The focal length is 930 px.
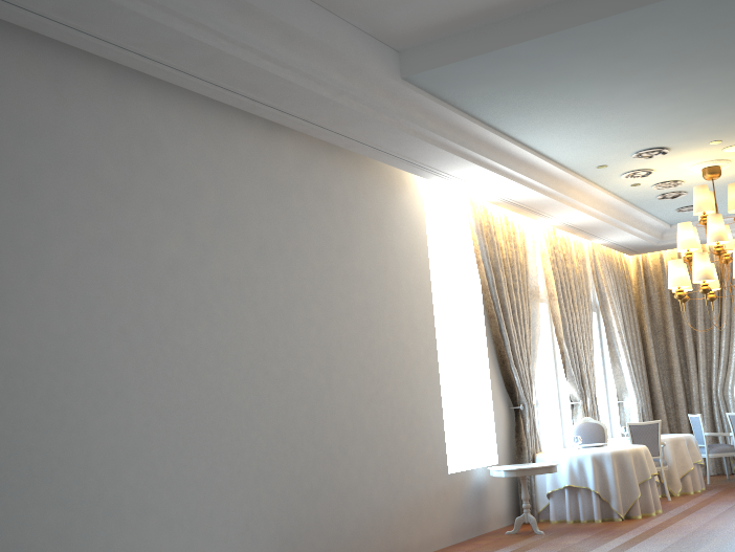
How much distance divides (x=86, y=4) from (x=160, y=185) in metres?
1.71

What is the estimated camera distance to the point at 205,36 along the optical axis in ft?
20.8

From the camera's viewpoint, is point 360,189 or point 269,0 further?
point 360,189

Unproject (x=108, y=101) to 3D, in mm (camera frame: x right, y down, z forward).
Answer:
(-1875, -1264, 6740)

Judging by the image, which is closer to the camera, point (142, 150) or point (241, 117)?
point (142, 150)

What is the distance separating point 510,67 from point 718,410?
34.1 feet

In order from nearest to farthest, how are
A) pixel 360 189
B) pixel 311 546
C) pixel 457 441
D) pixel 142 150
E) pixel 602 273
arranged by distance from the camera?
pixel 142 150, pixel 311 546, pixel 360 189, pixel 457 441, pixel 602 273

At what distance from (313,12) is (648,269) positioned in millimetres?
11842

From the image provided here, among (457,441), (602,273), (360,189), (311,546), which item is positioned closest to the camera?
(311,546)

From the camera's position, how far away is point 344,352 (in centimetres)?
891

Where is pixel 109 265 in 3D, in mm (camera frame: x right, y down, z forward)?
(-1808, -73, 6507)

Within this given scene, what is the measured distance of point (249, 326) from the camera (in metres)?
7.74

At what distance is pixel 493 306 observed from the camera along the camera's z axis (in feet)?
39.0

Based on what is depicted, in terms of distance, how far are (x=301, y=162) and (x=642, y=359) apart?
10085mm

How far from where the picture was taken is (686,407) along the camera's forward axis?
54.0 feet

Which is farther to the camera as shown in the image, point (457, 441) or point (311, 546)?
point (457, 441)

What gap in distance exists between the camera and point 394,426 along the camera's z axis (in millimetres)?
9496

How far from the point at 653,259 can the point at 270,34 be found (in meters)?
12.2

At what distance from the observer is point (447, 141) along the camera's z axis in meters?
9.31

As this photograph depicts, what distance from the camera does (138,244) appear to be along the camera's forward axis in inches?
267

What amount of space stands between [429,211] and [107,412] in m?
6.62

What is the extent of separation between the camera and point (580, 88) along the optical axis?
8662mm

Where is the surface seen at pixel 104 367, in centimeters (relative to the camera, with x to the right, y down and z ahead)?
(-180, 62, 632)
